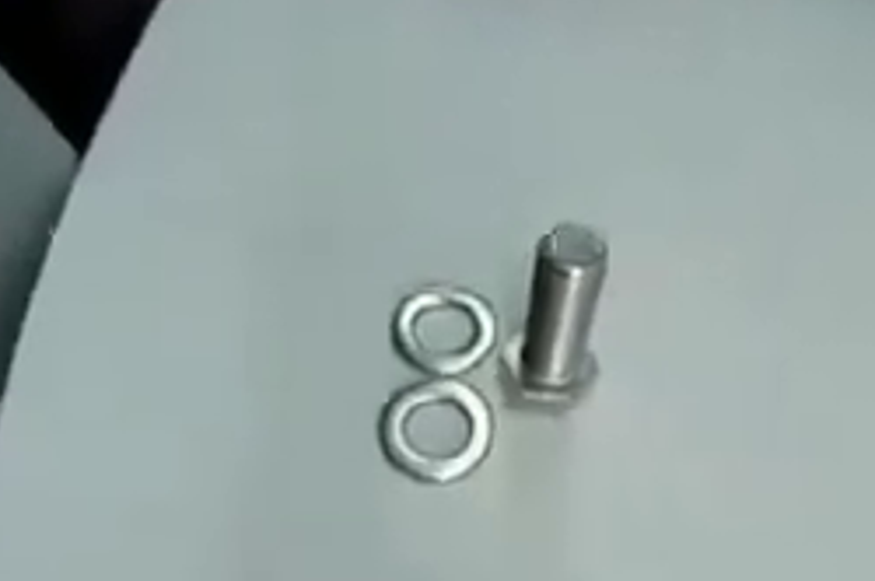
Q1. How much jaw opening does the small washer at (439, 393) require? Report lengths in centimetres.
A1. 3.5

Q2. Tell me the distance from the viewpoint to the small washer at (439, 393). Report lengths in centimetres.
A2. 24.4

